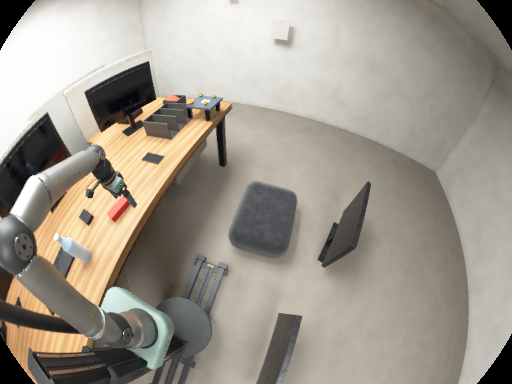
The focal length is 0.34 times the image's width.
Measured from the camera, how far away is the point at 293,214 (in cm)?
138.7

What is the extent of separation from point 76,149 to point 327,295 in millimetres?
3524

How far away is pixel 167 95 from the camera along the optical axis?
10.401 ft

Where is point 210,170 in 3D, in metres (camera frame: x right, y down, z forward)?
(-0.512, -0.242, 1.930)

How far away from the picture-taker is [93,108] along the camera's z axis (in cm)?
75.0

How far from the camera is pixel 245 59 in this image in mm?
2320

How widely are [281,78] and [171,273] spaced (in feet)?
9.898

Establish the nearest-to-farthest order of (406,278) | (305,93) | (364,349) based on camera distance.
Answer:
(364,349) < (406,278) < (305,93)

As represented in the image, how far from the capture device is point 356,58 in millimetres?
1791

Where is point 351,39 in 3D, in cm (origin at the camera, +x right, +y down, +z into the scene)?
(137.3, -219.2, 158.9)

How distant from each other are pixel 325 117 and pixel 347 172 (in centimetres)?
124.9

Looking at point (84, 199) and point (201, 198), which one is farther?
point (201, 198)

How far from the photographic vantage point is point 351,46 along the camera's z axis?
167.5 cm

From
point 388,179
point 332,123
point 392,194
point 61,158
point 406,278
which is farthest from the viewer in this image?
point 332,123

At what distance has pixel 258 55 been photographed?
7.290 ft

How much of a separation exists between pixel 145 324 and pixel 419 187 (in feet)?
12.069

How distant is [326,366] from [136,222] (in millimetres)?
1670

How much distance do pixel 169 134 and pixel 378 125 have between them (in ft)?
10.606

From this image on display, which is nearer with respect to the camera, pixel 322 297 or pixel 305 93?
pixel 322 297

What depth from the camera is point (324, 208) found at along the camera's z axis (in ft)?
5.694

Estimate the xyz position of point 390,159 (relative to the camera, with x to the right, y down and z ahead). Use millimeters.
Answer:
(2385, -576, 2458)

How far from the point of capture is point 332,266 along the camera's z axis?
1.365 m

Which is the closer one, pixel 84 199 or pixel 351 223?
pixel 84 199
